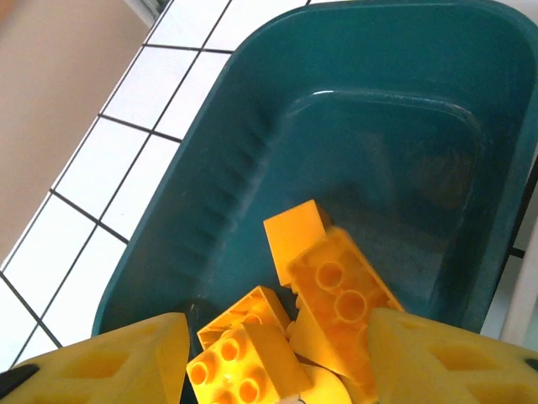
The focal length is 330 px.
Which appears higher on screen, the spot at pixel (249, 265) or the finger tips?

In the picture, the spot at pixel (249, 265) appears higher than the finger tips.

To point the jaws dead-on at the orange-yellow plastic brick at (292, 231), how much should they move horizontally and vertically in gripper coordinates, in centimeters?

Move 1.0 cm right and 2.0 cm down.

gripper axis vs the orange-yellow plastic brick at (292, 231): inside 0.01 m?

no

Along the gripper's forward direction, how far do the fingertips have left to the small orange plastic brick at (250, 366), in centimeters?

Close to 1.7 cm.

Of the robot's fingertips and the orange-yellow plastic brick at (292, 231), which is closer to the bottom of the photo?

The robot's fingertips are nearer the bottom of the photo than the orange-yellow plastic brick at (292, 231).

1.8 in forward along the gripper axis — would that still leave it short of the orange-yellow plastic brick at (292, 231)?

yes

